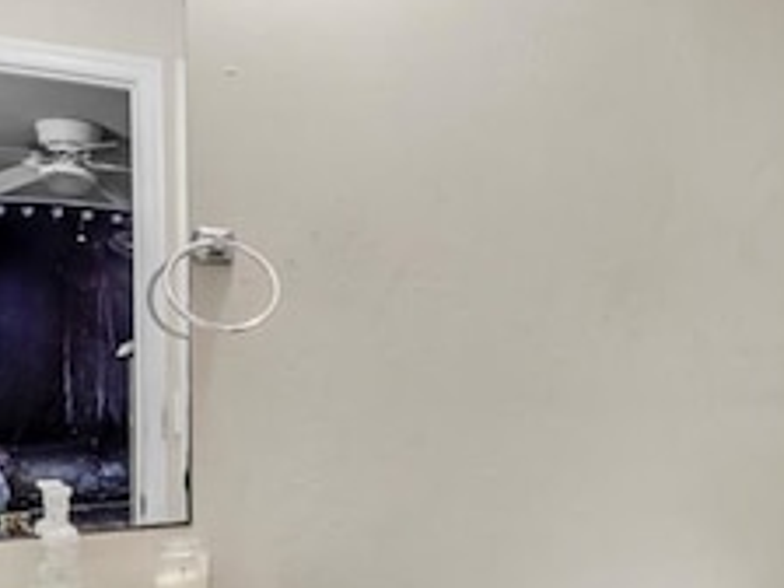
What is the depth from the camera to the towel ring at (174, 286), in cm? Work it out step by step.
Edges: (143, 292), (284, 291)
Real span across the line of sight: about 19.9 cm
Apparent span = sqrt((284 - 143)^2 + (292 - 291)^2) = 141 px
Focal length: about 1070 px
Depth = focal length * real span / apparent span = 1070 * 19.9 / 141 = 151.0 cm
